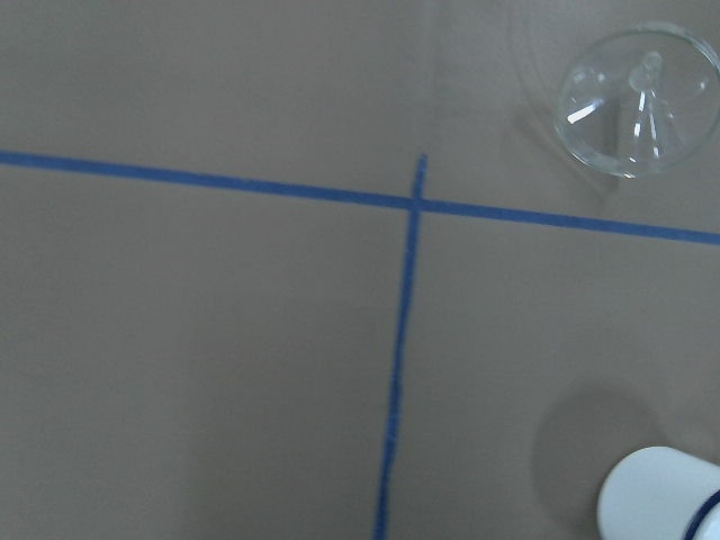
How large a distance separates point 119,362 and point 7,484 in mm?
111

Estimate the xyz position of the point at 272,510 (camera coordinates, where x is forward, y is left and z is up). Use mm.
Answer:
(381, 64, -174)

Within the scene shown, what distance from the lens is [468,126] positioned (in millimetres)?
419

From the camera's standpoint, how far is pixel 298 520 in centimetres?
38.3

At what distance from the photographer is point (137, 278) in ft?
1.24

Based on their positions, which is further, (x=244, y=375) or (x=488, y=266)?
(x=488, y=266)

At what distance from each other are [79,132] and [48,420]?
0.21 metres

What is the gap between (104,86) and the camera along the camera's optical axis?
15.07 inches

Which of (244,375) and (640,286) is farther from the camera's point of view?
(640,286)

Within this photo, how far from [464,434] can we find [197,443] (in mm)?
199

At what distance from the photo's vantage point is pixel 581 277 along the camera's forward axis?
1.390ft

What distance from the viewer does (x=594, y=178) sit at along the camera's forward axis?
0.43m

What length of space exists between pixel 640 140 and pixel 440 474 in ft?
1.05

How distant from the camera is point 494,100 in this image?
425 mm

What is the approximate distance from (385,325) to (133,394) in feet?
0.62

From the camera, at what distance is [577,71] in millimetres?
437

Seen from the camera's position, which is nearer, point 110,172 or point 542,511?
point 110,172

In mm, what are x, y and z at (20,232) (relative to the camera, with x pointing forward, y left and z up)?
(370, 241, 28)

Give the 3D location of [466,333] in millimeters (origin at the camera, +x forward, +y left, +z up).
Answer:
(408, -83, -48)

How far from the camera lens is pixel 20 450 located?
36.2 centimetres

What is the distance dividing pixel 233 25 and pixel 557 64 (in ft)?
0.87
